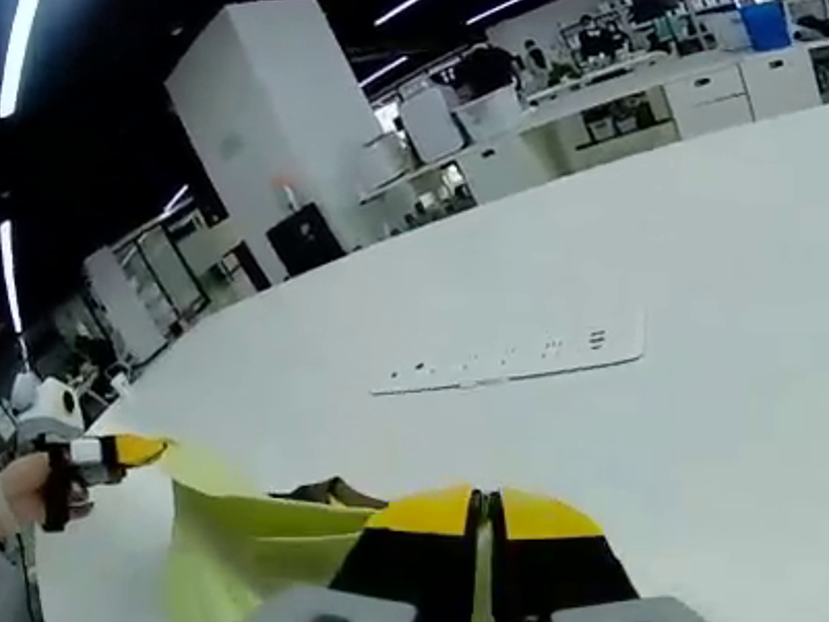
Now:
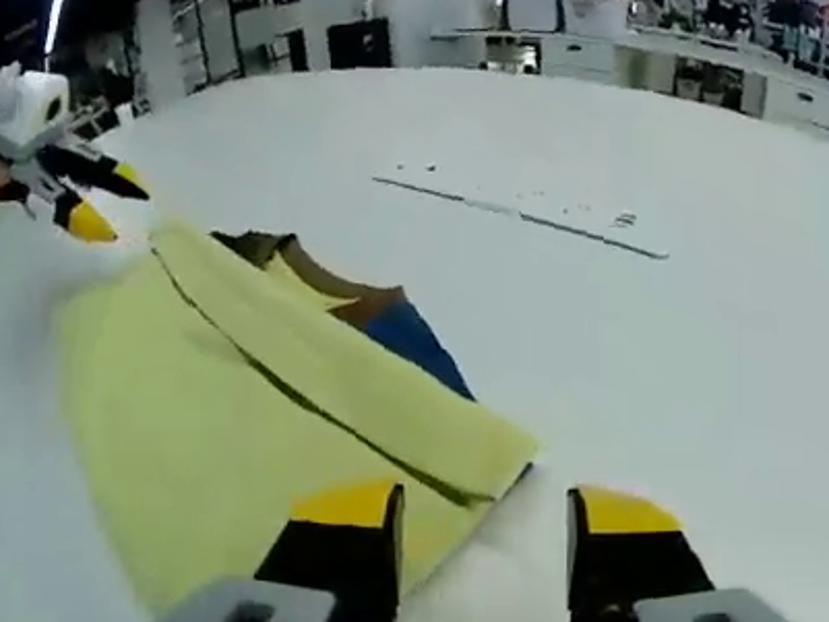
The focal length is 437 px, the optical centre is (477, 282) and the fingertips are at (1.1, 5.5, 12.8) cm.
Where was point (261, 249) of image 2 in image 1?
[317, 495]
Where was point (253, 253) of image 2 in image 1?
[309, 503]
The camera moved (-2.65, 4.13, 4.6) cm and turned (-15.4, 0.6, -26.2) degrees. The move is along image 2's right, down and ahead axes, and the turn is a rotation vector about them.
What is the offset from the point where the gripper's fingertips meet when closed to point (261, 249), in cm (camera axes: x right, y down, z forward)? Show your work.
In image 1: (317, 495)
Lens distortion: too large to triangulate
Depth by eye ≈ 30.5 cm
Right of the camera ≈ -16.5 cm
Down from the camera ≈ -2.6 cm
From the fingertips = (right, down, depth) - fingertips = (-16.5, -2.6, 30.5) - (1.1, 5.5, 12.8) = (-17.6, -8.1, 17.7) cm
Is that point where the fingertips would close? no
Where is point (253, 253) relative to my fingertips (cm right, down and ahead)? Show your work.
In image 1: (309, 503)
Lens distortion: too large to triangulate
Depth by eye ≈ 30.3 cm
Right of the camera ≈ -17.2 cm
Down from the camera ≈ -2.3 cm
From the fingertips = (right, down, depth) - fingertips = (-17.2, -2.3, 30.3) - (1.1, 5.5, 12.8) = (-18.3, -7.8, 17.5) cm
Is that point where the fingertips would close? no
